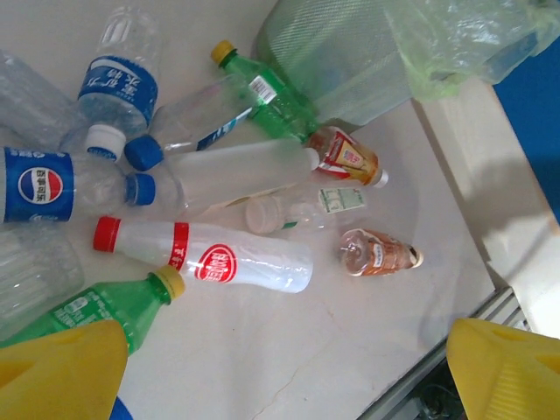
The vertical direction in the picture that takes the Pepsi bottle seen at (52, 185) to the yellow cap seen at (170, 281) is down.
The side of the image the yellow cap seen at (170, 281) must move toward to reach the Pepsi bottle seen at (52, 185) is the left.
Best lateral move for the gripper to clear the red cap seen at (107, 234): right.
